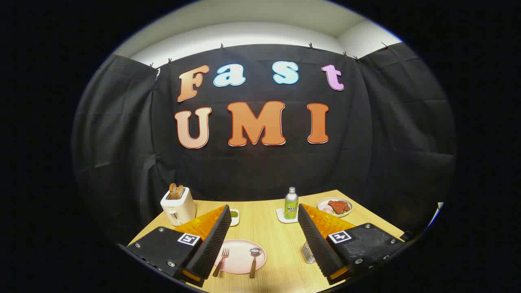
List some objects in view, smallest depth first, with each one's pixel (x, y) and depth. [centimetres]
white toaster: [179, 212]; 41.7 cm
green bottle: [291, 202]; 51.6 cm
plate of food: [338, 207]; 53.5 cm
orange letter: [188, 79]; 72.7 cm
blue letter: [232, 74]; 73.5 cm
blue letter: [286, 71]; 73.9 cm
orange letter: [182, 117]; 77.6 cm
orange letter: [269, 119]; 78.4 cm
orange letter: [318, 135]; 81.0 cm

